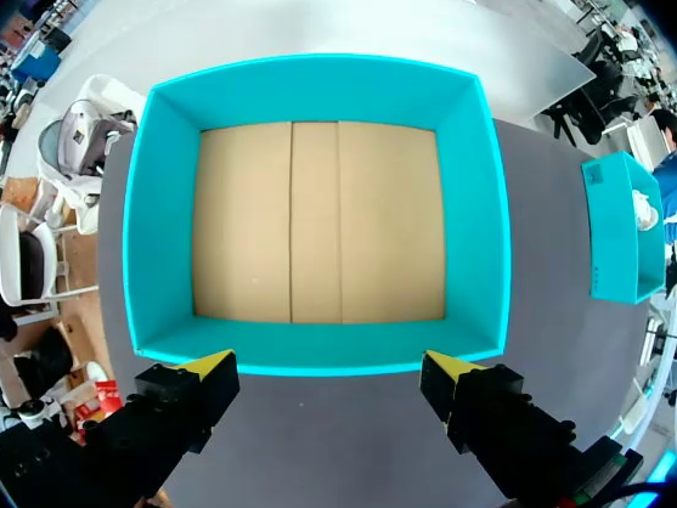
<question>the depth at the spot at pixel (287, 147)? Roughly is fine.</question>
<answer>13 inches.</answer>
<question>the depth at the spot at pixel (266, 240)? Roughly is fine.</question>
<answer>13 inches.</answer>
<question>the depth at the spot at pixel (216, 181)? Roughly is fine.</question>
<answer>13 inches.</answer>
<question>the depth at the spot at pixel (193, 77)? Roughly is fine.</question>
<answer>8 inches.</answer>
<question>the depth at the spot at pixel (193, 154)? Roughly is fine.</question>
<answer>12 inches.</answer>
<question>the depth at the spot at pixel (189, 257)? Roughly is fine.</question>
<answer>12 inches.</answer>
